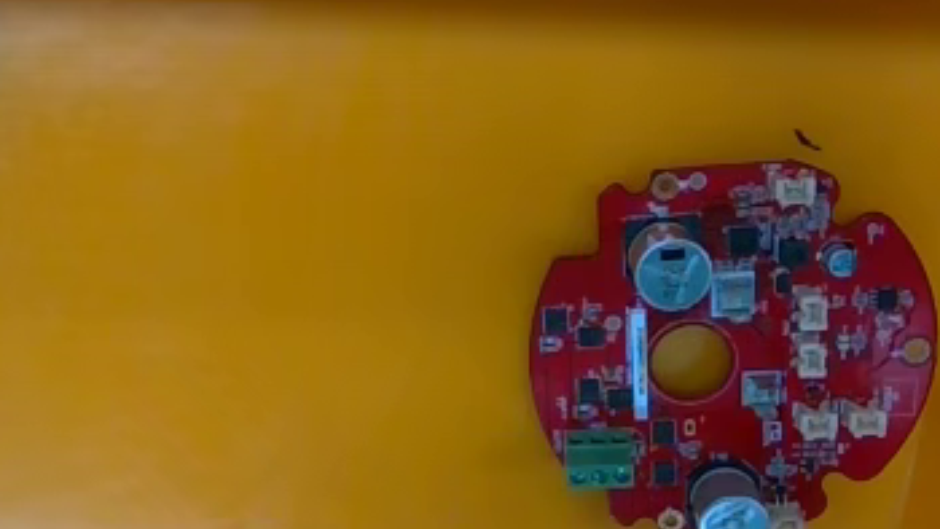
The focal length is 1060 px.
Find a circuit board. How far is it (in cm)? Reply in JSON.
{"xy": [825, 342], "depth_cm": 23.6}
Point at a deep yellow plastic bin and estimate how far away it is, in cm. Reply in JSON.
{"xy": [189, 52], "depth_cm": 22.5}
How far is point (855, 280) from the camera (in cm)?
23.3
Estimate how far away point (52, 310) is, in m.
0.244
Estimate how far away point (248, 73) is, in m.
0.227
